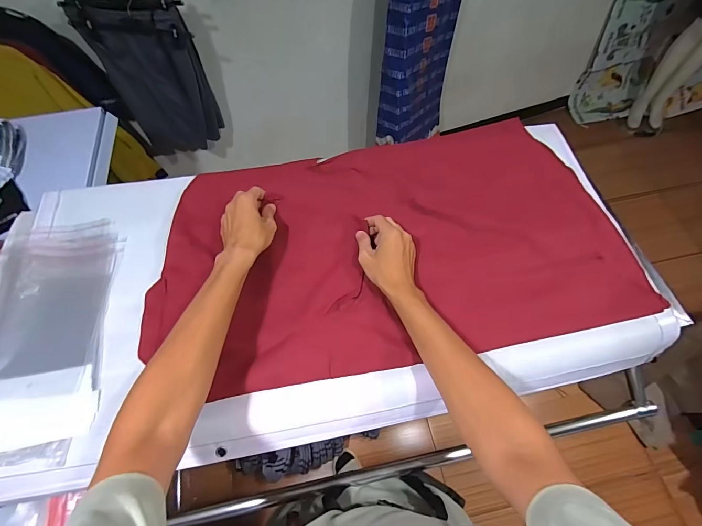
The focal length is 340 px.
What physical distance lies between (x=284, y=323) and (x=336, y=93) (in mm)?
1419

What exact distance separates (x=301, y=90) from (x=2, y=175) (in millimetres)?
1153

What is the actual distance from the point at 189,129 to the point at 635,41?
7.714 feet

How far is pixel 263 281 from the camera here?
53.8 centimetres

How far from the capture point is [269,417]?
0.448m

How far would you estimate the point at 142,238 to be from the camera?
582mm

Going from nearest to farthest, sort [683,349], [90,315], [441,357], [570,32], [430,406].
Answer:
[441,357], [430,406], [90,315], [683,349], [570,32]

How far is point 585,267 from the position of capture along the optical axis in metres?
0.519

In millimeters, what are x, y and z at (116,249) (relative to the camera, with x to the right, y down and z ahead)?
(-393, -22, 566)

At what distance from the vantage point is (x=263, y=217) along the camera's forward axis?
534 mm

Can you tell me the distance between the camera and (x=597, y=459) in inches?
53.66

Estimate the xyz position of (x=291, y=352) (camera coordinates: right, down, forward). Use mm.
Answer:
(-85, 128, 481)

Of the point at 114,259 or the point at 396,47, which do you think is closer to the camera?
the point at 114,259

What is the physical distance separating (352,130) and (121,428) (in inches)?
65.79

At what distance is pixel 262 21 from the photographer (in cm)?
134.1

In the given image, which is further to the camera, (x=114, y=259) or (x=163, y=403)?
(x=114, y=259)

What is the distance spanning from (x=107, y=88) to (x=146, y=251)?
99.8 cm

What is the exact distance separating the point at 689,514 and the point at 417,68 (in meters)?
1.907

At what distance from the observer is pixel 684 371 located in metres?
1.190

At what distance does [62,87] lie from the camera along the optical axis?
998mm

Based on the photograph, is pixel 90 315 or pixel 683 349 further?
pixel 683 349

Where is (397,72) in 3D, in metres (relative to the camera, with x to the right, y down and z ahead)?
(0.185, -0.751, 1.331)

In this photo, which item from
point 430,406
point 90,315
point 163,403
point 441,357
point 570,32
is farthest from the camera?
point 570,32
